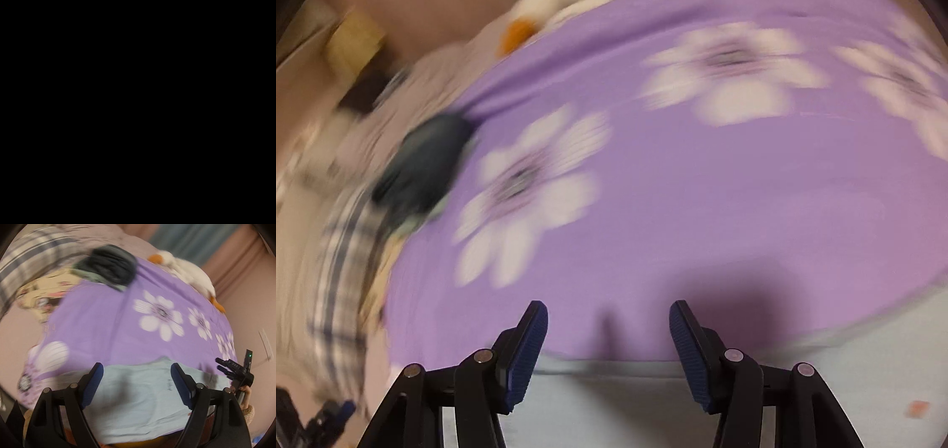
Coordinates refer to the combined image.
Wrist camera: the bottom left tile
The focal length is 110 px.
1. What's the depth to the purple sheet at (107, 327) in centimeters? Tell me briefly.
Somewhere near 26.3 cm.
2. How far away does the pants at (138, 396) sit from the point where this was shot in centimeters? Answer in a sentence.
Its depth is about 19.1 cm.
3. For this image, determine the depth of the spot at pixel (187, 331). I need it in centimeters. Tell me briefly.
Somewhere near 43.7 cm.
